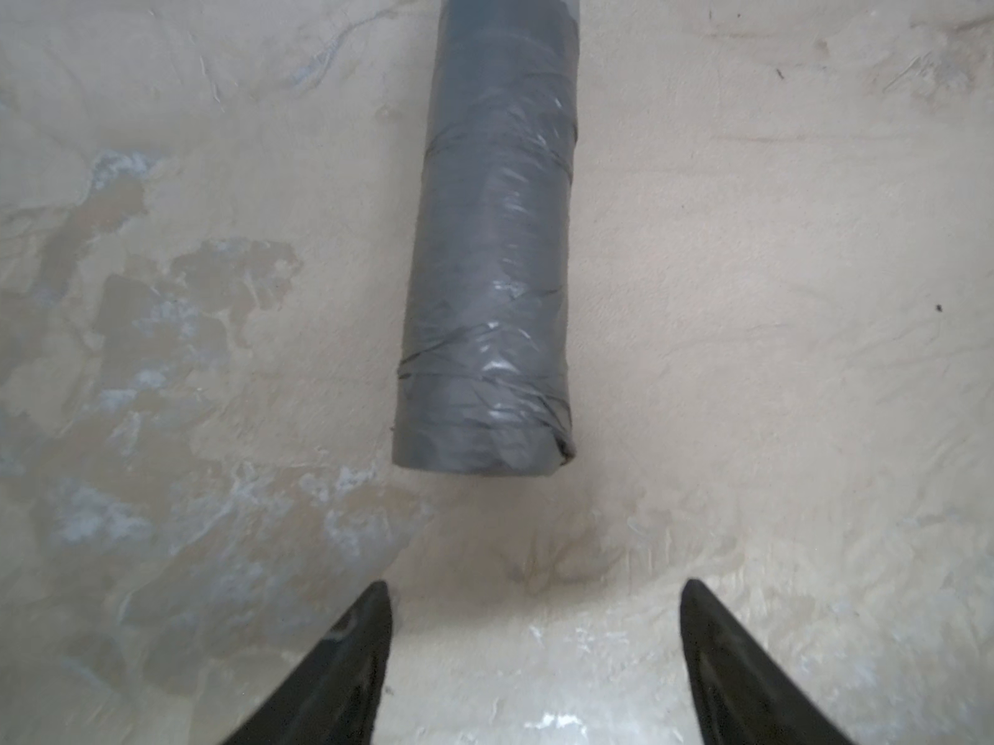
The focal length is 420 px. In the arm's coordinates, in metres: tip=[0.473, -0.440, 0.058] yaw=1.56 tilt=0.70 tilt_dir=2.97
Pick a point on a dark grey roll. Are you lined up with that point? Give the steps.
Dark grey roll: pixel (481, 397)
Going straight down, the gripper lands at: (526, 566)
Gap right in the picture ≈ -0.013 m
Gap up in the picture ≈ 0.042 m
Picture right, in the arm's axes = (cos(yaw), sin(yaw)) = (cos(1.56), sin(1.56)) = (0.011, 1.000)
Picture up, in the arm's axes = (-sin(yaw), cos(yaw)) = (-1.000, 0.011)
Move = gap right * picture right + gap up * picture up = -0.013 * (0.011, 1.000) + 0.042 * (-1.000, 0.011) = (-0.042, -0.013) m
Target = tip + move = (0.473, -0.440) + (-0.042, -0.013) = (0.431, -0.453) m
Distance to move = sqrt((-0.042)^2 + (-0.013)^2) = 0.044 m
Lined up (within 0.02 m)? 0.044 >= 0.02, so no
